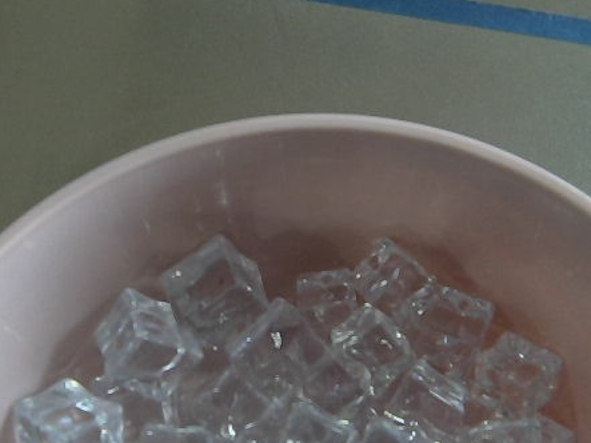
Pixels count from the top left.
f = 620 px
[request] Find the distance between pixel 284,295 and the camera. Give it in centimeters.
[reply] 19.5 cm
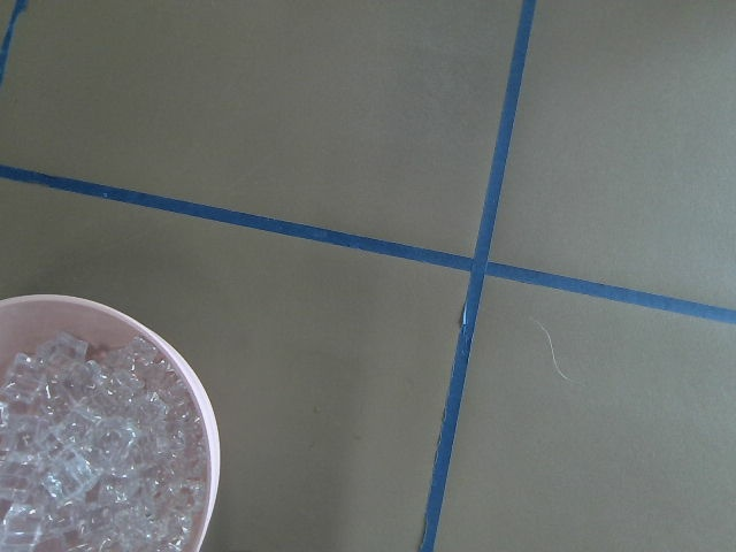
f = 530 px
[request] Find the distance between pixel 150,405 and the camera. Give it in centimeters.
[reply] 34.7 cm
